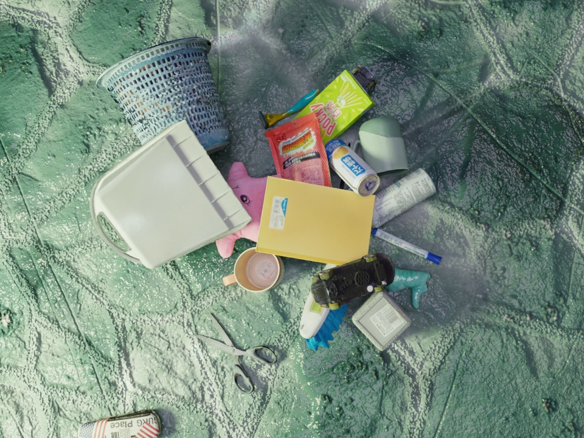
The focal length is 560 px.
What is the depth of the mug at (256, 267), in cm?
106.3
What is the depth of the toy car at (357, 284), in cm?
99.9
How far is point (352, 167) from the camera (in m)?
1.036
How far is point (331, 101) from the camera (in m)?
1.082
